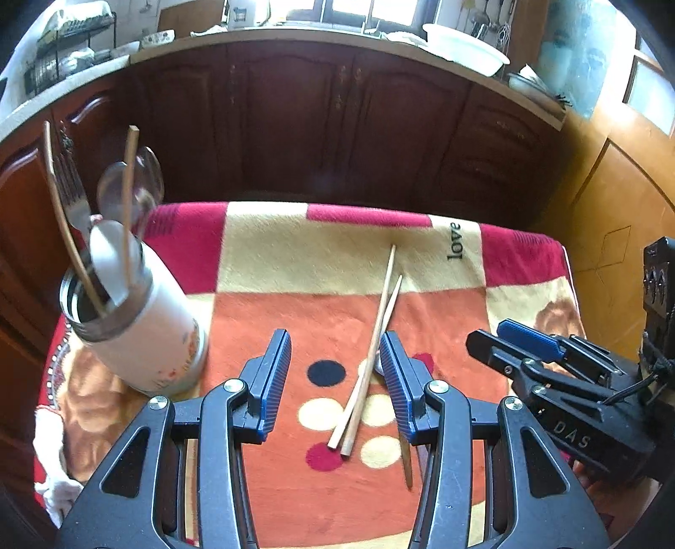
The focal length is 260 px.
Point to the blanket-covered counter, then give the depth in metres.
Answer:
(295, 262), 0.286 metres

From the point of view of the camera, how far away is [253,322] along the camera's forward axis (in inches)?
10.02

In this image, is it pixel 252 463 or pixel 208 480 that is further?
pixel 252 463

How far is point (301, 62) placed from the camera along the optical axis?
0.597m

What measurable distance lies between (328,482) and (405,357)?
164 mm

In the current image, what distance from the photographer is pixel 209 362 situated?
0.221m

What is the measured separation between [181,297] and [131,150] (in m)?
0.127

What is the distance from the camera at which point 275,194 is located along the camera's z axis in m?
1.015

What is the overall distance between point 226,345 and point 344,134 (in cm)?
81.9

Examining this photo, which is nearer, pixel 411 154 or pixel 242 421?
pixel 242 421

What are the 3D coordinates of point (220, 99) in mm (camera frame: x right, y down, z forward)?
(-383, -598, 667)

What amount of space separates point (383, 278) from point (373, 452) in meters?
0.192

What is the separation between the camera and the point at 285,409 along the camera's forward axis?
8.17 inches

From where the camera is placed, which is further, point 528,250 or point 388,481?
point 528,250

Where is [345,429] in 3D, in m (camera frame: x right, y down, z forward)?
(0.010, 0.136, 0.203)

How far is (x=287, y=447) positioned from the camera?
0.186 metres

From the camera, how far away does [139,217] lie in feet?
0.440

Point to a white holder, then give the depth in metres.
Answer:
(139, 329), 0.129 metres

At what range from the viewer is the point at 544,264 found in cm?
33.9
